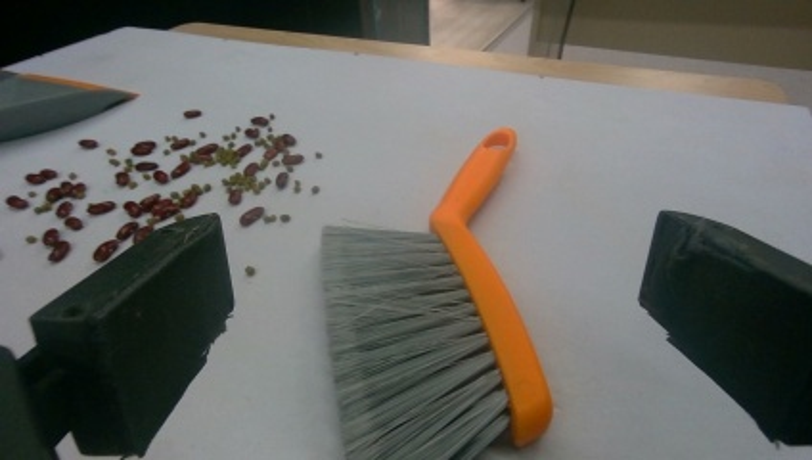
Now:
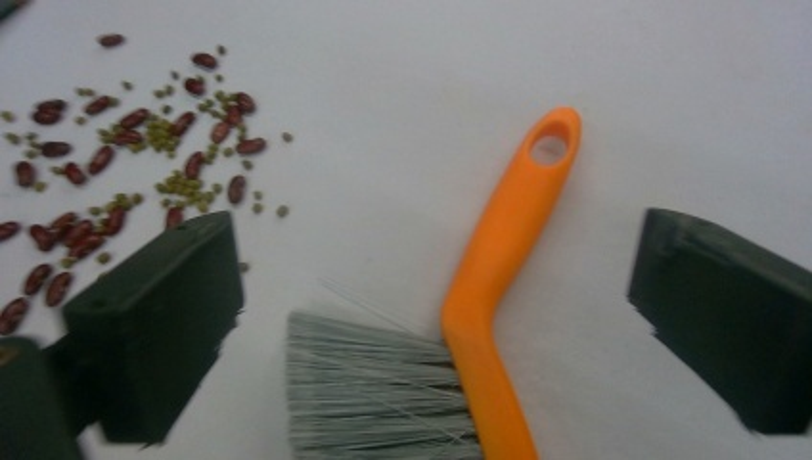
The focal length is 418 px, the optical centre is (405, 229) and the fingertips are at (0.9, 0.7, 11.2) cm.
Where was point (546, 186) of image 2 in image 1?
[497, 159]
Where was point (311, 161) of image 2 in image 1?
[335, 166]
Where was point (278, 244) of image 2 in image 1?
[312, 206]
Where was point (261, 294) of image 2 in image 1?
[299, 230]
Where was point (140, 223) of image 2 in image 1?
[209, 201]
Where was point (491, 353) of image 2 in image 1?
[470, 238]
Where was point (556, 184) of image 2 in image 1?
[503, 160]
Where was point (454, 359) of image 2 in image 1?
[443, 240]
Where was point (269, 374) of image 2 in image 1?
[308, 265]
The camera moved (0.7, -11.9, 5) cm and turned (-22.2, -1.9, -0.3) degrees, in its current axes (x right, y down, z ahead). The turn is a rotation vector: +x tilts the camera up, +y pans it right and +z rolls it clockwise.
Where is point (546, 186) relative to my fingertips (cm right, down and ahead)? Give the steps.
In image 1: (497, 159)
Lens distortion: small
Corrected for the turn = (497, 159) rotated by (22.2, 1.9, 0.3) degrees = (529, -30)
Disparity in y = -30 − 186 = -216 px
Pixels from centre = -30 − 229 = -259 px
Depth = (focal length × move down − pixels from centre × move ahead) ÷ disparity = (418 × (-11.9) − (-259) × 5) ÷ (-216) = (-4974.2 − (-1295)) ÷ (-216) = -3679.2 ÷ (-216) = 17.0 cm
Right of the camera = (x − centre x) × depth ÷ focal length = (546 − 405) × 17.0 ÷ 418 = 5.7 cm
Down from the camera = (y − centre y) × depth ÷ focal length = (186 − 229) × 17.0 ÷ 418 = -1.7 cm
Offset = (right, down, depth) − fingertips = (5.7, -1.7, 17.0) − (0.9, 0.7, 11.2) = (4.8, -2.4, 5.8) cm
Would closing now pinch that exact spot? no
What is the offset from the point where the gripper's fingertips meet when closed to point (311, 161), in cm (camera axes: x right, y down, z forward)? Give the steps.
In image 1: (335, 166)
Lens distortion: small
Corrected for the turn = (335, 166) rotated by (22.2, 1.9, 0.3) degrees = (341, -19)
Disparity in y = -19 − 161 = -180 px
Pixels from centre = -19 − 229 = -248 px
Depth = (focal length × move down − pixels from centre × move ahead) ÷ disparity = (418 × (-11.9) − (-248) × 5) ÷ (-180) = (-4974.2 − (-1240)) ÷ (-180) = -3734.2 ÷ (-180) = 20.7 cm
Right of the camera = (x − centre x) × depth ÷ focal length = (311 − 405) × 20.7 ÷ 418 = -4.7 cm
Down from the camera = (y − centre y) × depth ÷ focal length = (161 − 229) × 20.7 ÷ 418 = -3.4 cm
Offset = (right, down, depth) − fingertips = (-4.7, -3.4, 20.7) − (0.9, 0.7, 11.2) = (-5.6, -4.1, 9.5) cm
Would closing now pinch that exact spot? no
